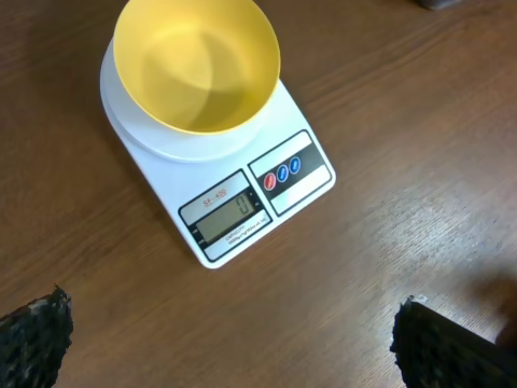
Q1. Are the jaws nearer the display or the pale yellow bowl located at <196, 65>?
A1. The display

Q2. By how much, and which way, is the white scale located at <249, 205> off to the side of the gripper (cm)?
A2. 1.0 centimeters right

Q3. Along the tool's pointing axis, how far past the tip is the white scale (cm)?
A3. 20.6 centimeters

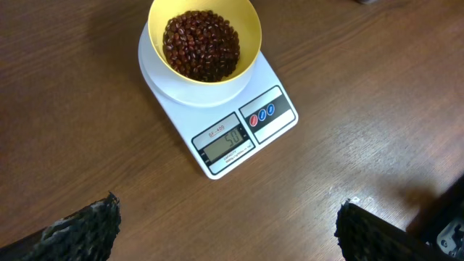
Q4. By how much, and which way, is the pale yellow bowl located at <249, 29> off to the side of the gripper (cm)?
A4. 2.0 centimeters right

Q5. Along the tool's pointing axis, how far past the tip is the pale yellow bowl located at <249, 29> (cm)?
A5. 22.8 centimeters

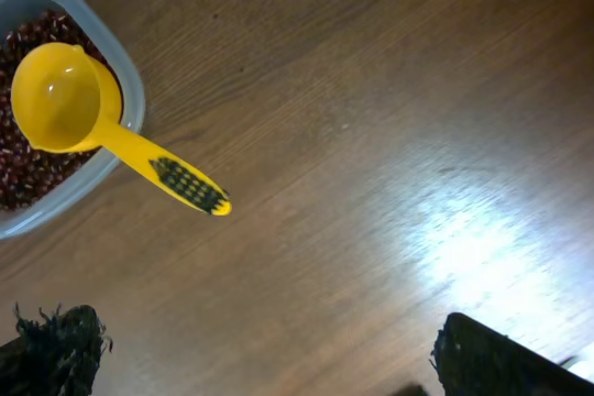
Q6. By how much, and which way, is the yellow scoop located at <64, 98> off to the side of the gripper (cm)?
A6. 13.6 centimeters left

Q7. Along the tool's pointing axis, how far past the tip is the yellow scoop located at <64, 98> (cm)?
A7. 16.3 centimeters

